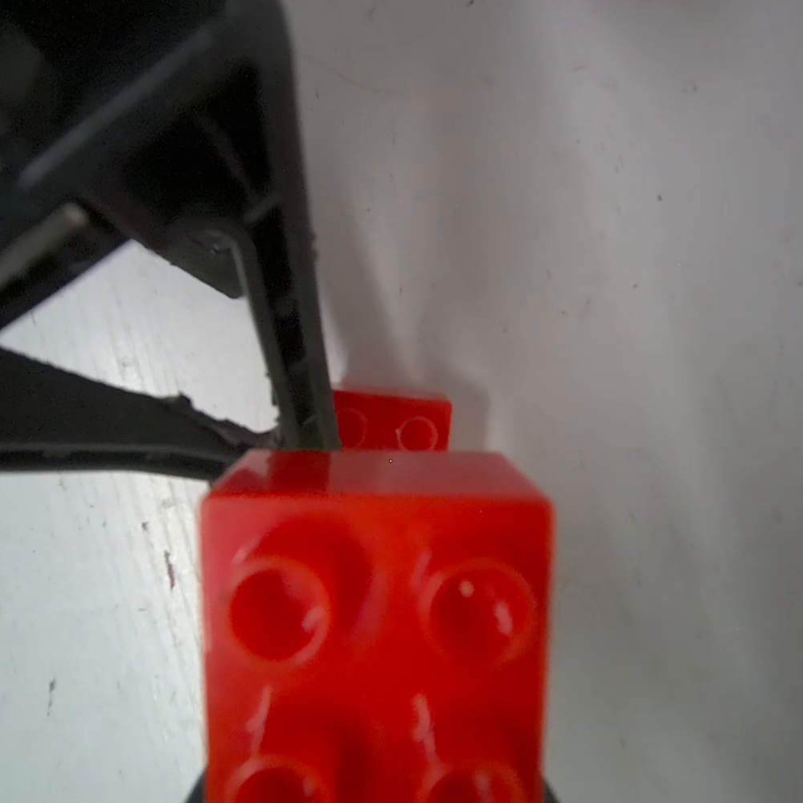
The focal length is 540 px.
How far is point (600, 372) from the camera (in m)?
0.14
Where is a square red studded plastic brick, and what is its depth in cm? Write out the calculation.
Location: (378, 560)
Edges: (206, 655), (547, 657)
Size in the image = √((547 - 206)² + (657 - 655)²) = 341 px
Actual size ≈ 3.6 cm
Depth = focal length × actual size / size in the image = 540 × 3.6 / 341 = 5.7 cm
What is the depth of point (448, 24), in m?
0.15
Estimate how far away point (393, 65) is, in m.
0.15
